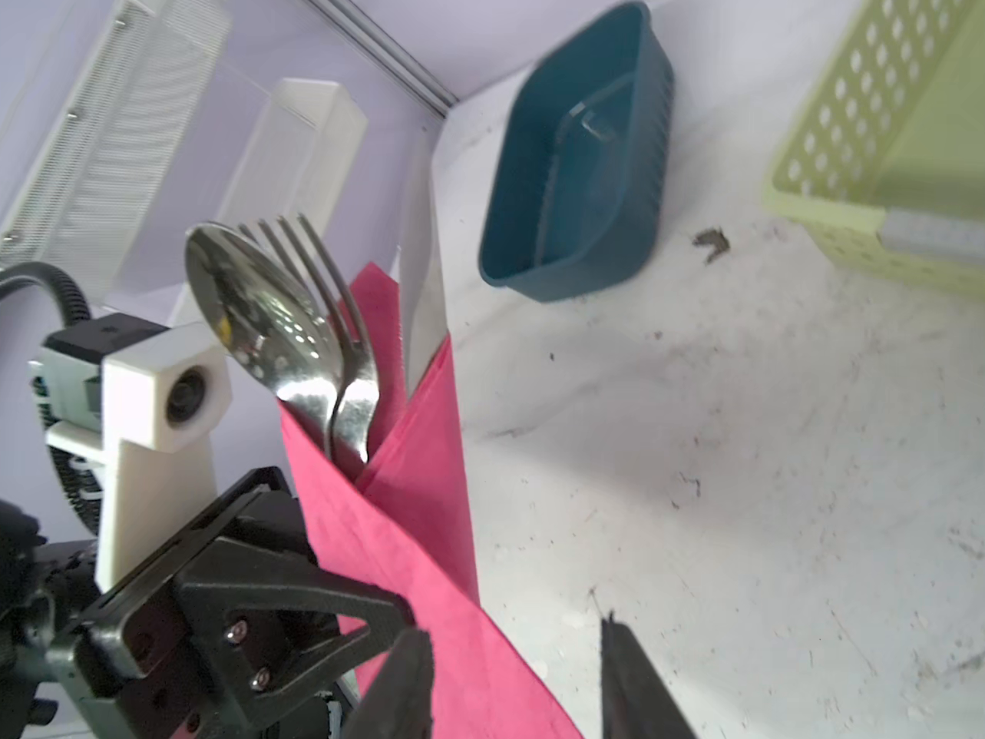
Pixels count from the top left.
(1) In the picture, would the napkin at (498, 707) be moved right or left to get to the silver spoon at (258, 310)?
Solution: Left
(2) To get the napkin at (498, 707) to the silver spoon at (258, 310), which way does it have to go in the frame: down or up?
Solution: Up
